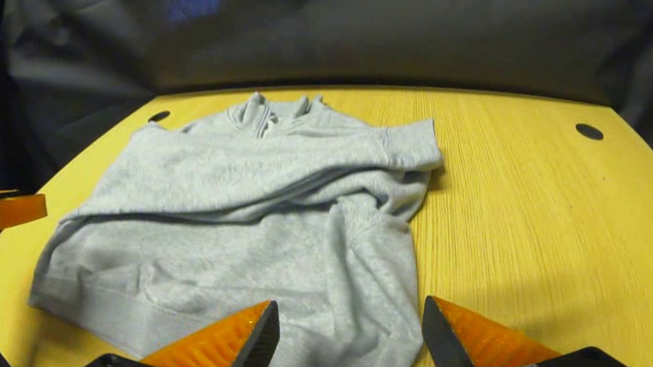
Relative to the camera, point (290, 162) sits at a depth of 29.7cm.
The camera sees point (333, 321) at a depth of 19.8cm.
Point (176, 314) and point (333, 321) are 12.6cm apart.
